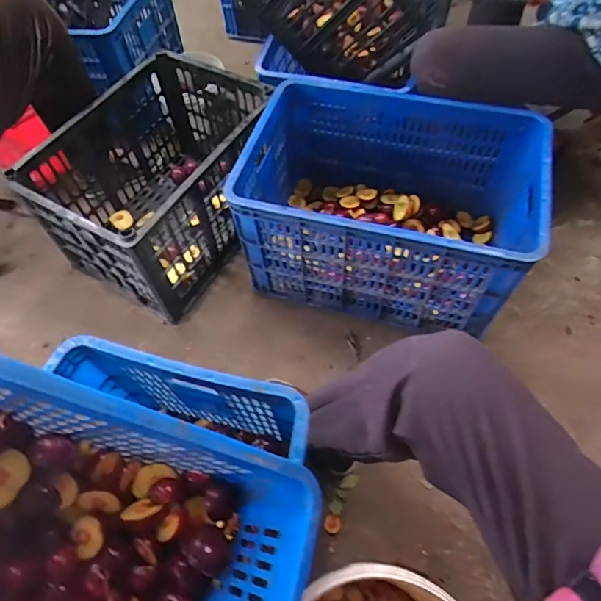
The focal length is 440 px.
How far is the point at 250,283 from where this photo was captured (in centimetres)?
103.3

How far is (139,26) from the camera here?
116.7 cm

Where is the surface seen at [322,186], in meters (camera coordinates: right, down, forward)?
(0.058, -0.297, 1.134)

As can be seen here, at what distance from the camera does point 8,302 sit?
101.0 cm

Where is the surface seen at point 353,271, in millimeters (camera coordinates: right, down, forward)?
(103, -57, 852)

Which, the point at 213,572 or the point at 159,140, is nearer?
the point at 213,572

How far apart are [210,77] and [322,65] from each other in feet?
0.938

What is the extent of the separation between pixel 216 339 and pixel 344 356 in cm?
28.9

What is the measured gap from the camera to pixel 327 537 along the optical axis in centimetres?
75.5

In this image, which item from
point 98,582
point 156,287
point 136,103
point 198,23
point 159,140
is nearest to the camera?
point 98,582

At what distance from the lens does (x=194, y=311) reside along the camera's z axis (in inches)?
39.89

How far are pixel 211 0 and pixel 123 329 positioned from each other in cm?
133.7

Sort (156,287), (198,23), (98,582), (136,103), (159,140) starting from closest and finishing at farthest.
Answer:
(98,582), (156,287), (136,103), (159,140), (198,23)

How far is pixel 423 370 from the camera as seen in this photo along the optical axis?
1.420 feet

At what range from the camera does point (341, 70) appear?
1.101 metres

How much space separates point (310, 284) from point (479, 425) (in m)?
0.568

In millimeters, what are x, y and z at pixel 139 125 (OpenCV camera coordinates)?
(-392, -428, 1065)

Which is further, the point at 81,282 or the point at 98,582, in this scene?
the point at 81,282

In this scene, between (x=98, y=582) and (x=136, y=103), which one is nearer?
(x=98, y=582)

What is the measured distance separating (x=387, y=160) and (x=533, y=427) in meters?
0.777

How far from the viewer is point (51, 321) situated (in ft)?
3.157

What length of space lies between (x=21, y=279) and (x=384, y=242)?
2.941ft

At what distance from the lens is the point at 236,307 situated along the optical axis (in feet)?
3.307
